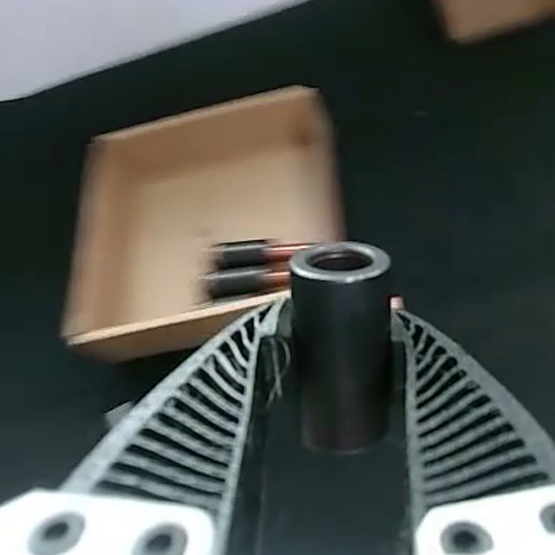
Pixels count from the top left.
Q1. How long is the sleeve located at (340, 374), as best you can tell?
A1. roughly 0.042 metres

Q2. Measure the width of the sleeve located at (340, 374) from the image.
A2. roughly 0.020 metres

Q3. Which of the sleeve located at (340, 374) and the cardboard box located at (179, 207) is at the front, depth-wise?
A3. the sleeve

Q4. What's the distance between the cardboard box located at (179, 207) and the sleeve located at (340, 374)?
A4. roughly 0.369 metres

